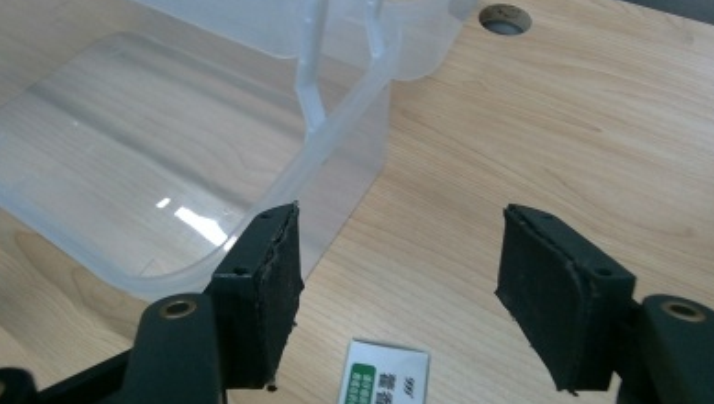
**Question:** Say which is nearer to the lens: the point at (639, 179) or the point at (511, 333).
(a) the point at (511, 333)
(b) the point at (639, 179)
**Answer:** (a) the point at (511, 333)

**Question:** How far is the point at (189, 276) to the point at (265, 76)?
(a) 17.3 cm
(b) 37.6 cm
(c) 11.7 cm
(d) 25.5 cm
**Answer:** (d) 25.5 cm

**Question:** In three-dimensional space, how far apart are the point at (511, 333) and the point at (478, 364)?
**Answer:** 2.7 cm

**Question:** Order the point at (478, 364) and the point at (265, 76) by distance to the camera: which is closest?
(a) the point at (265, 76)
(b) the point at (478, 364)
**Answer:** (b) the point at (478, 364)

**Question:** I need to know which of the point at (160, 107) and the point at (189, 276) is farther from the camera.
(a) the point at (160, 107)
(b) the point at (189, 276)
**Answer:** (a) the point at (160, 107)

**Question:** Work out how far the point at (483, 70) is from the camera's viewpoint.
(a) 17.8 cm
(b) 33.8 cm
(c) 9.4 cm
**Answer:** (b) 33.8 cm

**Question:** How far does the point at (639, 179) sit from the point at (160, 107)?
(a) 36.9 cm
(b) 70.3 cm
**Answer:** (a) 36.9 cm

